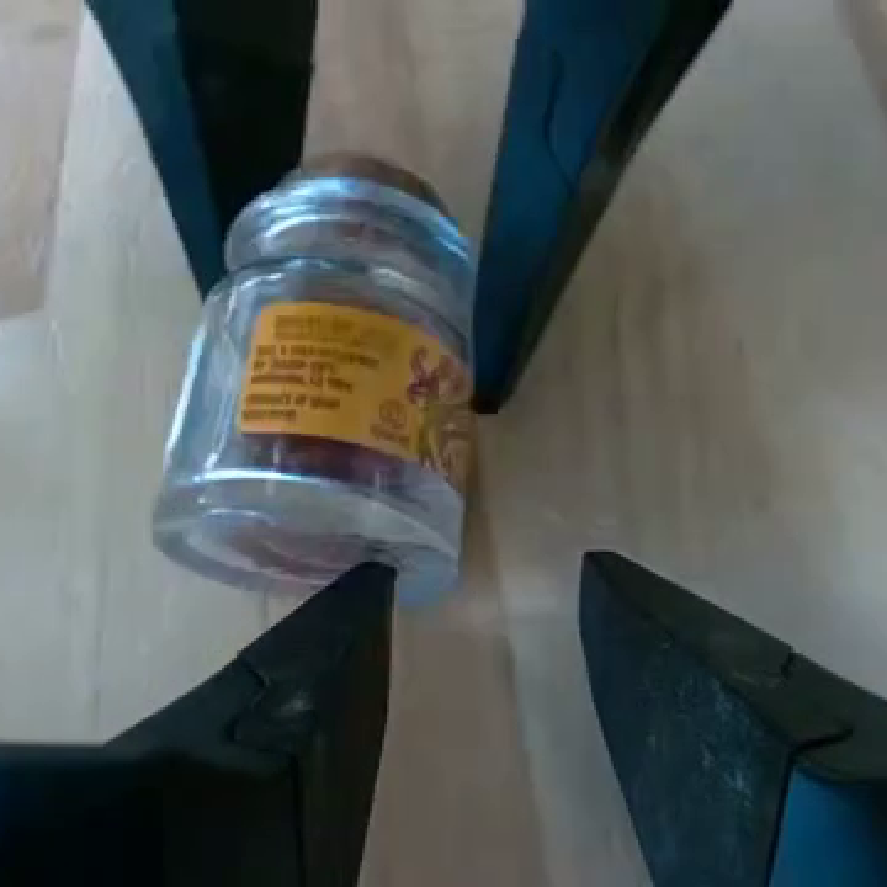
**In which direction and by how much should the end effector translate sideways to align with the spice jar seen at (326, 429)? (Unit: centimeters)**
1.9 cm left

